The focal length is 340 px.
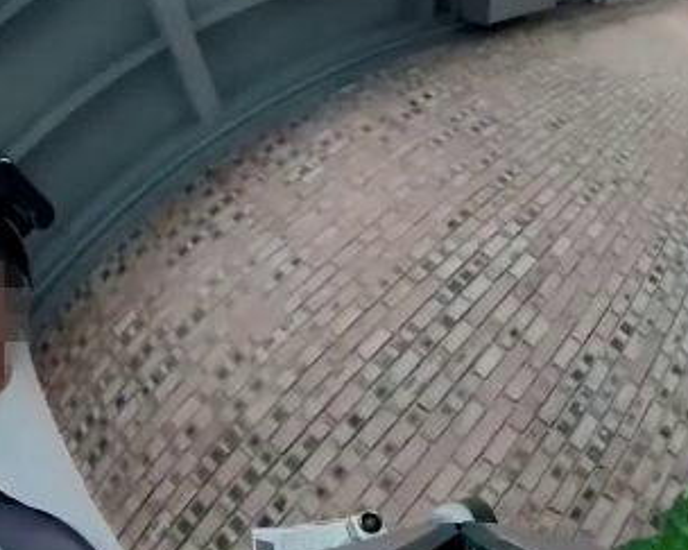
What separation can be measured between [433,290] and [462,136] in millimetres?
851

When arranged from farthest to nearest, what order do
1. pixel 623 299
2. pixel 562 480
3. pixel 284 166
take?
pixel 284 166 → pixel 623 299 → pixel 562 480

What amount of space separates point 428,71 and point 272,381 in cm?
187.1

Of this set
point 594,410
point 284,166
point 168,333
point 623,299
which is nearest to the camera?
point 594,410

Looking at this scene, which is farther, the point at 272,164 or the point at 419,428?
the point at 272,164

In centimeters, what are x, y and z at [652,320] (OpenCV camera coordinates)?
(105.7, 10.7, 86.5)

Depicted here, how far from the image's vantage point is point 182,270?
1370 mm

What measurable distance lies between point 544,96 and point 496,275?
1.325 meters

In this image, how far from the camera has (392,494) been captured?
2.574 ft

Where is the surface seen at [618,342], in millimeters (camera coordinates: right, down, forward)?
(880, 187, 853)

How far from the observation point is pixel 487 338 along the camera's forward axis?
3.168 feet

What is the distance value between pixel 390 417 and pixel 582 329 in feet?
2.260

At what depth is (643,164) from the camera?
1294mm

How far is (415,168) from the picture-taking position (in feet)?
4.705

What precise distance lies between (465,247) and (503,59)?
5.320ft

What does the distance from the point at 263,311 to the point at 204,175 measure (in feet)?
2.781

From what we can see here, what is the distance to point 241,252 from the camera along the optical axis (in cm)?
135.1

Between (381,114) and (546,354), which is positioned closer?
(546,354)

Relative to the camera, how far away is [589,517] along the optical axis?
1.980 ft

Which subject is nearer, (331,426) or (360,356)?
(331,426)

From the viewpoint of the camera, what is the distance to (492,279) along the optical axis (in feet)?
3.534

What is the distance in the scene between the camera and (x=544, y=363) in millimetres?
880

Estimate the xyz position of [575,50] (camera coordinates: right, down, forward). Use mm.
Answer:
(1527, -1789, 2036)
